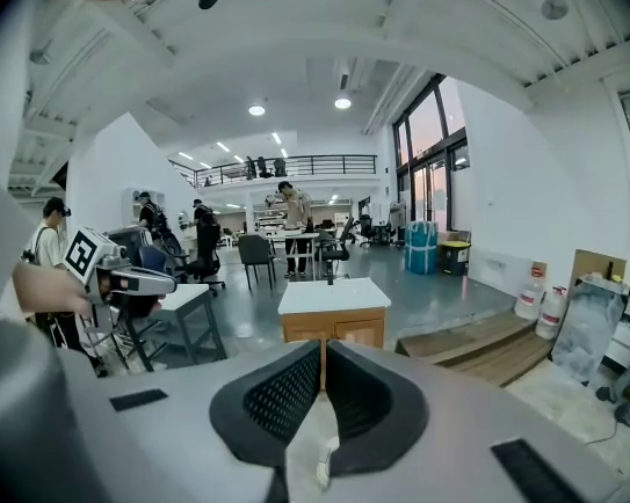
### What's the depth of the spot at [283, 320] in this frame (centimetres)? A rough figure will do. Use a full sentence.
The range from the camera to the spot at [283, 320] is 89 centimetres.

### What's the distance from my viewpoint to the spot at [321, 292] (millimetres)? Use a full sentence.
The distance between the lens and the spot at [321, 292] is 1100 millimetres.

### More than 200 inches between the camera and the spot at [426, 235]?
No.

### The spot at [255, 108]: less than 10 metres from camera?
Yes.

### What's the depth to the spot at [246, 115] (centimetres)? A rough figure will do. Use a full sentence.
The distance from the camera to the spot at [246, 115] is 534 centimetres.

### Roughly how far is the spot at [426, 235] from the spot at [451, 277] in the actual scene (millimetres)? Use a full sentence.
Measured in 3D, the distance from the spot at [426, 235] to the spot at [451, 277] is 813 millimetres.

